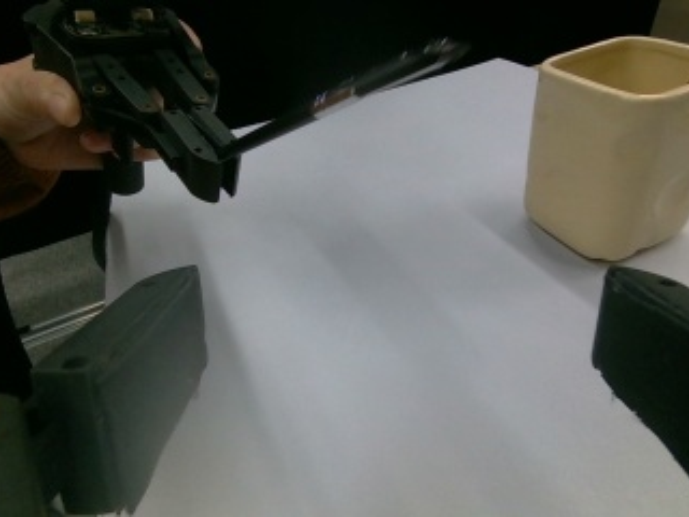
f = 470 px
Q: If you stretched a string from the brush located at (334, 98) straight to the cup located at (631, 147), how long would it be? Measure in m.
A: 0.180
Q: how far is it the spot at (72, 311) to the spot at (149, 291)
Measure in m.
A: 1.586
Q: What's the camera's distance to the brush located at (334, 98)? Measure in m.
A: 0.135
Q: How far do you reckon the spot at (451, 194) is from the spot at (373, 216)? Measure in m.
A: 0.067
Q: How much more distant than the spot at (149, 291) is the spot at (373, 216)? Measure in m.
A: 0.283
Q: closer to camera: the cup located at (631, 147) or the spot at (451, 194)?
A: cup located at (631, 147)
